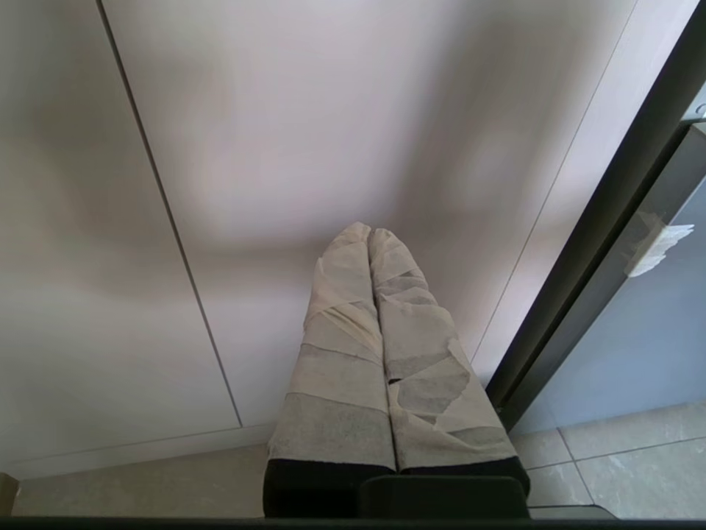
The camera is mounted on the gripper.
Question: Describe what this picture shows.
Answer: A gripper wrapped in pale tape points at a smooth, light-coloured panelled surface, with a dark frame and a grey panel to the right and a tiled floor below.

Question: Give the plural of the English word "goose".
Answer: The plural of "goose" is "geese".

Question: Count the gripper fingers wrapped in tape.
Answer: There are two tape-wrapped gripper fingers.

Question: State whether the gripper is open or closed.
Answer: The gripper is closed, with its two fingers pressed together.

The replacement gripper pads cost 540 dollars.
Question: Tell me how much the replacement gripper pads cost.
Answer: 540 dollars

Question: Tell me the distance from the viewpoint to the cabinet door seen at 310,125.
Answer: 0.454 meters

